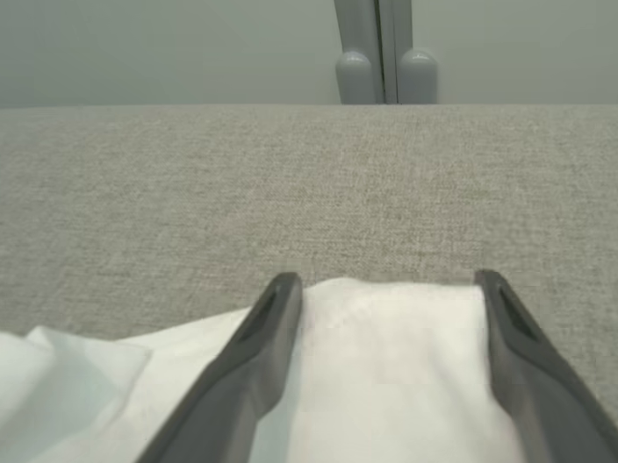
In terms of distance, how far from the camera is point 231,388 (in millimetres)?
77

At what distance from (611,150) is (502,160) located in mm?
41

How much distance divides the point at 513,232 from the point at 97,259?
13.6cm

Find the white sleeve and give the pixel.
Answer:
(380,373)

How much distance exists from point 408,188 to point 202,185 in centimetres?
7.8

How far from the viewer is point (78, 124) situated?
8.70 inches

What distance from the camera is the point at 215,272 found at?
0.140 meters

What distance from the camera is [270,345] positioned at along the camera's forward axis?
0.086m

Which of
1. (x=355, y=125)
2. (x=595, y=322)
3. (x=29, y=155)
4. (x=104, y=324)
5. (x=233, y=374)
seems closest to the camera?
(x=233, y=374)

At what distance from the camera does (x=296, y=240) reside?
0.469 ft

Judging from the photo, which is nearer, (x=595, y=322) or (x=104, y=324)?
(x=595, y=322)

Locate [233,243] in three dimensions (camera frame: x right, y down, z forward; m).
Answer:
(-0.024, 0.004, 0.147)

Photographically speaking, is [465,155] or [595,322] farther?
[465,155]

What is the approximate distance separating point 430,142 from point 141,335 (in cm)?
12.0

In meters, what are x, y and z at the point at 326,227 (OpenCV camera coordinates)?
(0.006, -0.001, 0.145)

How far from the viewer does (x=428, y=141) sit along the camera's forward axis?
6.58 inches

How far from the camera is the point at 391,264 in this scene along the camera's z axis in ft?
0.423

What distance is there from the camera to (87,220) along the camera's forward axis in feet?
0.552
